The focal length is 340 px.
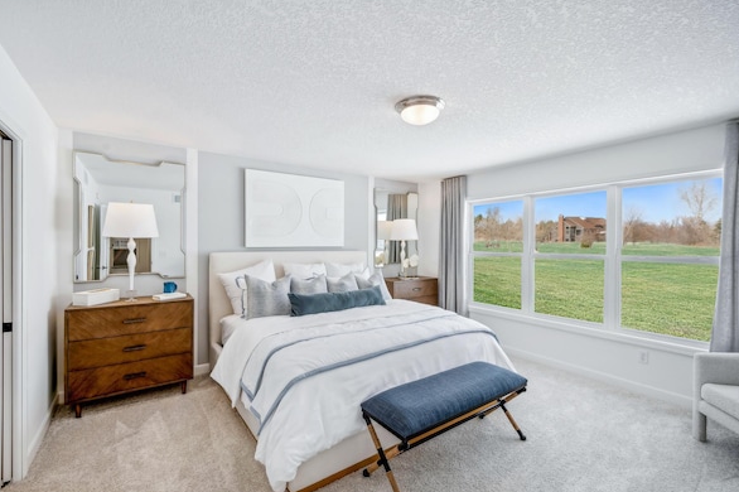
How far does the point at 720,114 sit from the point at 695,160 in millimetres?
448

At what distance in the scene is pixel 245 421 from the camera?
99.0 inches

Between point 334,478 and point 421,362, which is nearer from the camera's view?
point 334,478

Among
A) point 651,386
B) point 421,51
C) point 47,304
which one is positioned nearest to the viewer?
point 421,51

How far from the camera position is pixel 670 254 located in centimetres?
333

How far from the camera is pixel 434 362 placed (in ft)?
7.90

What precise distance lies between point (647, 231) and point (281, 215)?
157 inches

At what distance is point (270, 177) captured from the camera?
4003 millimetres

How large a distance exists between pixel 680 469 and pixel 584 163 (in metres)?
2.76

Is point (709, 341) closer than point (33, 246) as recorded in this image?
No

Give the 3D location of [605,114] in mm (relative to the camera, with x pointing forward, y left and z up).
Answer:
(2632, -1781, 990)

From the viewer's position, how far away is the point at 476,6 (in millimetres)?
1461

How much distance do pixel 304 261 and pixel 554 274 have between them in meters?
3.74

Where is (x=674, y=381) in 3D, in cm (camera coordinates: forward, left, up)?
(303, -269, -121)

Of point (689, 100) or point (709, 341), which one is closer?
point (689, 100)

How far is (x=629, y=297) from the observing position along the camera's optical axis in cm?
369

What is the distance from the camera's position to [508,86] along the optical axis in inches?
86.3

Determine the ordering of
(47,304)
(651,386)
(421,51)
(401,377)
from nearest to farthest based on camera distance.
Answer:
(421,51) < (401,377) < (47,304) < (651,386)

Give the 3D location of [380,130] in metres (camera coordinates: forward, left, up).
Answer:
(3.01, -0.09, 1.00)

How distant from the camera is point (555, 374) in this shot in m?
3.66

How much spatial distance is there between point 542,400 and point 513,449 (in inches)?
36.9

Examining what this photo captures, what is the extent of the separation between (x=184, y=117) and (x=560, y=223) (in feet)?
13.9

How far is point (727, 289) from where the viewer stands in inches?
106
